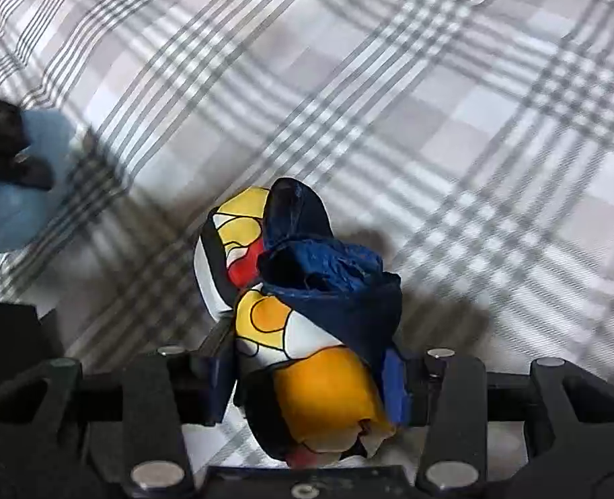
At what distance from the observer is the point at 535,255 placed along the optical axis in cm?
16.9

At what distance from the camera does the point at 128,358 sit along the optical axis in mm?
205

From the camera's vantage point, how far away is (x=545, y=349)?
0.503 feet

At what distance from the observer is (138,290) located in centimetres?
22.0

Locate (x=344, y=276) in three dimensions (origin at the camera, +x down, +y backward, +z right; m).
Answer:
(0.007, -0.127, 0.010)

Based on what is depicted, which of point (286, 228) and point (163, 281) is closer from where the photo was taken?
point (286, 228)

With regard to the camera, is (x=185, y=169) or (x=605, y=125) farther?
(x=185, y=169)

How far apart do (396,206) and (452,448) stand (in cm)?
14.1

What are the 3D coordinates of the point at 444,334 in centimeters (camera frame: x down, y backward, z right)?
(3.0, -16.8, 4.7)

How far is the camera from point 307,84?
246 millimetres

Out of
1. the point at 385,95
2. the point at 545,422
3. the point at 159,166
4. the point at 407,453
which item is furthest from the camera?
the point at 159,166

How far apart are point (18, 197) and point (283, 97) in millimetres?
142

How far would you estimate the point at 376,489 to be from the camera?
0.189 feet

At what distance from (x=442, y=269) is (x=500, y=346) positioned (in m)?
0.036

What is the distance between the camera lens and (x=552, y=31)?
20.9cm

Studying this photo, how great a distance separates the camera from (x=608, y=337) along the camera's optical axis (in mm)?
146

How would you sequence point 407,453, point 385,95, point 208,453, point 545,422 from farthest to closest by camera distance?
point 385,95 > point 208,453 > point 407,453 > point 545,422

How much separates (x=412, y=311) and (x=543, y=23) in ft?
0.526

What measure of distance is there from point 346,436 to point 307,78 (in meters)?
0.187

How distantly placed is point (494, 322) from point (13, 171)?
205mm

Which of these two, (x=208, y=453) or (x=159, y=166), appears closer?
(x=208, y=453)

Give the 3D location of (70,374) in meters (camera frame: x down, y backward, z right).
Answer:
(0.024, -0.083, -0.043)

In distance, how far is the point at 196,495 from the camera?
2.20 inches
